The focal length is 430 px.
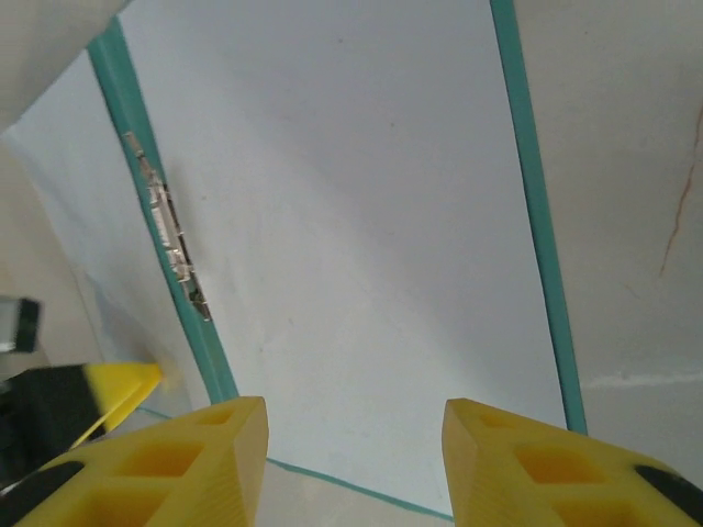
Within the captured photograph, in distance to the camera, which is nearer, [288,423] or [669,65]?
[669,65]

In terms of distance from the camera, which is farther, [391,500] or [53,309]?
[53,309]

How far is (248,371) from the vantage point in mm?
292

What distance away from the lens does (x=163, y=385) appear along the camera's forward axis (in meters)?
0.397

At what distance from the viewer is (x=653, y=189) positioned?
12.3 cm

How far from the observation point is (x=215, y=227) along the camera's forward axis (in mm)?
264

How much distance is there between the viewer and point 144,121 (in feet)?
0.916

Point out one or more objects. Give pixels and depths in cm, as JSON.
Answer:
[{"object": "metal clip", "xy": [165, 225], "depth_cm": 26.9}]

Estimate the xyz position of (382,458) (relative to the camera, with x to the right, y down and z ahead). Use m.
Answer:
(0.018, 0.106, 0.234)

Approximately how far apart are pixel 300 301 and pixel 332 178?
0.074m

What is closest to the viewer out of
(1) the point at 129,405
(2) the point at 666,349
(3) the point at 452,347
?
(2) the point at 666,349

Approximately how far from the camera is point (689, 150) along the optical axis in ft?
0.380

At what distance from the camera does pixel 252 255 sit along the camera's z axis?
25.1 centimetres

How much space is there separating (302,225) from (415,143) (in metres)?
0.076

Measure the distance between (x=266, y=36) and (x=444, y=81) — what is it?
92 millimetres

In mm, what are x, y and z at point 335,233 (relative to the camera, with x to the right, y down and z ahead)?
(-7, -14, 205)

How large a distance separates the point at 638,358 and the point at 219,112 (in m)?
0.219

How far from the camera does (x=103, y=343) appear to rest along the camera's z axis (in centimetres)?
46.5
